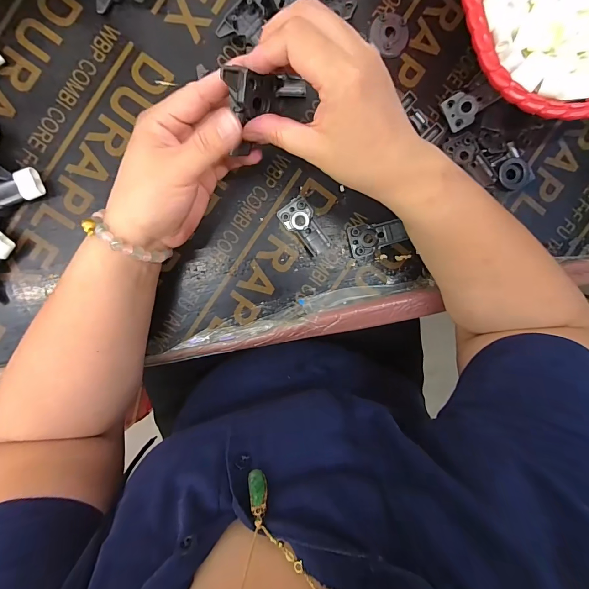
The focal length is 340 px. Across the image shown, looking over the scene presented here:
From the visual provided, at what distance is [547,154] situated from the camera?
0.368 meters

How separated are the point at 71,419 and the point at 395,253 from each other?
0.340m

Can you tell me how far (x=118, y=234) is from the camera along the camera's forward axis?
0.811 ft

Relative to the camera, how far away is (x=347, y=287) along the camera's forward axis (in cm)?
36.8

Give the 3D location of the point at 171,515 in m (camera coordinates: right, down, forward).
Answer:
(-0.082, 0.147, 0.226)

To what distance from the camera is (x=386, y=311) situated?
36.4 centimetres

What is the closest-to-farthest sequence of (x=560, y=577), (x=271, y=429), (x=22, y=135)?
(x=560, y=577) < (x=271, y=429) < (x=22, y=135)

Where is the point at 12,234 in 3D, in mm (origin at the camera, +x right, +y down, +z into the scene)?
(-274, -59, 330)

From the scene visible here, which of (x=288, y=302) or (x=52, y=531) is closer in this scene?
(x=52, y=531)

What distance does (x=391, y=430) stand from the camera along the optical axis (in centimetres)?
24.8

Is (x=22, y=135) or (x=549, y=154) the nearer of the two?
(x=22, y=135)

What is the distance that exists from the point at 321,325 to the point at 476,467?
189mm

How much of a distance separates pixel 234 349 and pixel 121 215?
0.580 feet

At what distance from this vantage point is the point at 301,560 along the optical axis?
19.1 centimetres

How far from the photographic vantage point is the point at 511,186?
1.163 feet

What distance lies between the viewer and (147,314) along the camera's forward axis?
310 millimetres

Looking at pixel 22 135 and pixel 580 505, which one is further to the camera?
pixel 22 135

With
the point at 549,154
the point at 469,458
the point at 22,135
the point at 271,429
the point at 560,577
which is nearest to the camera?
the point at 560,577

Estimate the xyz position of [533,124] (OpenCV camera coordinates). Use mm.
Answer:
(258, -183, 366)

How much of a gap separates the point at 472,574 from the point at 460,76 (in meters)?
0.418

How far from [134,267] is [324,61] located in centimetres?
19.8

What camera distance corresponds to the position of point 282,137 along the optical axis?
0.791 feet
